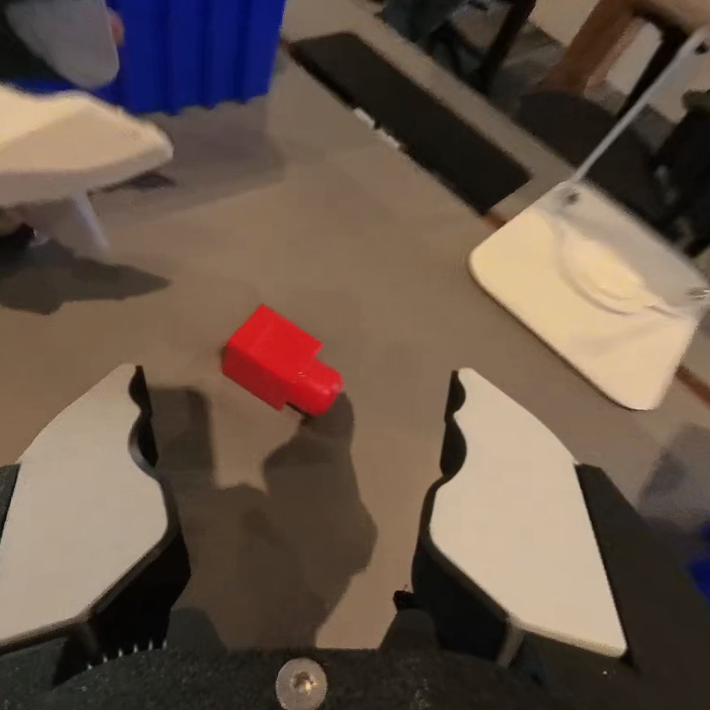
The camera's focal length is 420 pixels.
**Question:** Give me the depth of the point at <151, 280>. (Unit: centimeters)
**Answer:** 24

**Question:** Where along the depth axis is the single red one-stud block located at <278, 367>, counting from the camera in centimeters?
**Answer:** 20

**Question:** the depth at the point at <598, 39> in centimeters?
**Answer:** 205

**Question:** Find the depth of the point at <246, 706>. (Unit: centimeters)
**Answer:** 4

